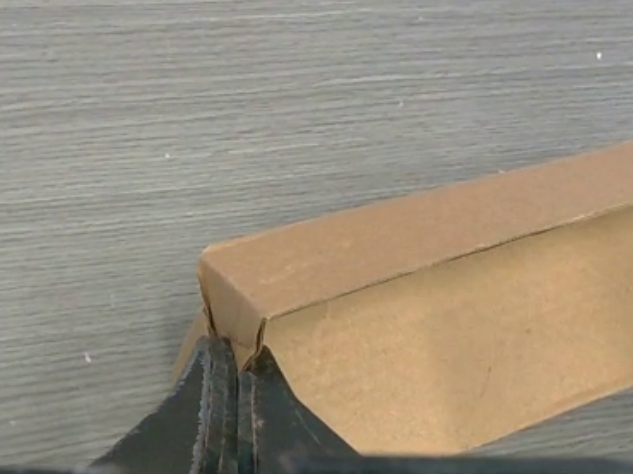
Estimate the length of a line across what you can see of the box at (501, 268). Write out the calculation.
Real span ≈ 6.6 cm
Edges: (480, 179), (538, 421)
Span in the image = √((538 − 480)² + (421 − 179)²) = 249 px
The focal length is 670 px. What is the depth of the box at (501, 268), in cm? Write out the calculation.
Distance = focal length × real span ÷ span in the image = 670 × 6.6 ÷ 249 = 17.8 cm
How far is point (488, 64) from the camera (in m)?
0.310
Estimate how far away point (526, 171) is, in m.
0.188
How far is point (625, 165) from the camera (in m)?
0.184
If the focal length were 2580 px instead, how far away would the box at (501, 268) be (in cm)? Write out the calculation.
Distance = focal length × real span ÷ span in the image = 2580 × 6.6 ÷ 249 = 68.4 cm
